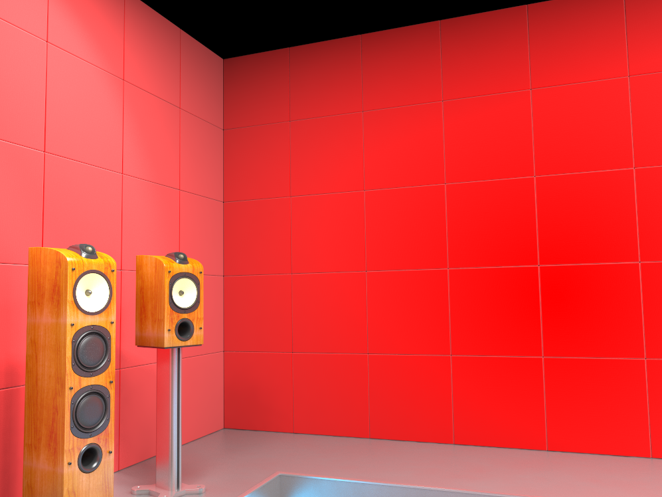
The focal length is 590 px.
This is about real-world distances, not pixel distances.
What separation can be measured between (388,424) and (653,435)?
1399 millimetres

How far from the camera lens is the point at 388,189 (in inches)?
141

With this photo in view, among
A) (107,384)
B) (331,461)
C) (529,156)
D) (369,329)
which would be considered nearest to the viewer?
(107,384)

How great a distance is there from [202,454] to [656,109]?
10.0ft

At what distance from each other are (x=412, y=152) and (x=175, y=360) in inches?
73.2

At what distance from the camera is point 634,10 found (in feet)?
10.4

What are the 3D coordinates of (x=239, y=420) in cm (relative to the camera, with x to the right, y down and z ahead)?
(-60, 112, 383)

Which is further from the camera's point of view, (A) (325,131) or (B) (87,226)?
(A) (325,131)

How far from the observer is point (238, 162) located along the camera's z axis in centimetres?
398

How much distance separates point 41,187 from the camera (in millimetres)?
2570

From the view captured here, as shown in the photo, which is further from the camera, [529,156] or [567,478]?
[529,156]

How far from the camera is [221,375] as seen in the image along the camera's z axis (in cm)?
387

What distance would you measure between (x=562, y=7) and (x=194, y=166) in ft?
7.68

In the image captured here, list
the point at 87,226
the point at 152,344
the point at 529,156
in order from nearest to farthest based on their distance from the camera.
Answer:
the point at 152,344
the point at 87,226
the point at 529,156

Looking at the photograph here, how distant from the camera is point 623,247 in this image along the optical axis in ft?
10.2

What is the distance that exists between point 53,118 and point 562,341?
9.10 feet

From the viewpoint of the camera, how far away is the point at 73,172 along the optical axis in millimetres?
2747

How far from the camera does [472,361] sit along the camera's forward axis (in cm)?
334

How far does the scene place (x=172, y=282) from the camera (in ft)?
8.37

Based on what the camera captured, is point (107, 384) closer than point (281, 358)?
Yes

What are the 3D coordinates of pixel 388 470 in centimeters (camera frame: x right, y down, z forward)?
(28, 108, 286)

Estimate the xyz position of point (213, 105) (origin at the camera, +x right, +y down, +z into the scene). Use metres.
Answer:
(-0.78, -0.95, 3.93)

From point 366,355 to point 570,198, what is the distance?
147cm
